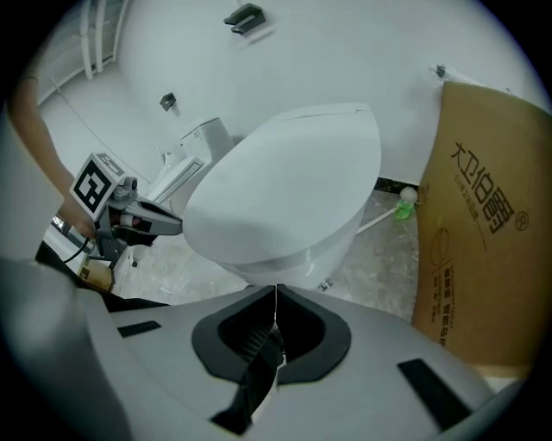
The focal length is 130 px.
**Estimate the true distance between point (348, 139) and point (222, 289). A rough figure will do. Tell me briefly.**
I'd say 0.77 m.

**Find the depth of point (222, 289). A rough figure will do. Tell me briefly.**
The camera is 0.61 m from point (222, 289).

**How far back from the lens is point (203, 127)? A rough figure will do. Tell me briefly.**
The depth is 0.61 m.

**point (176, 170) further than 0.32 m from cam**
Yes.

**Taking 0.3 m as the threshold, is point (168, 202) beyond it from the camera?**
Yes.

**Of point (219, 107) and point (348, 139), which one is farther from the camera? Tell me briefly.**
The more distant is point (219, 107).

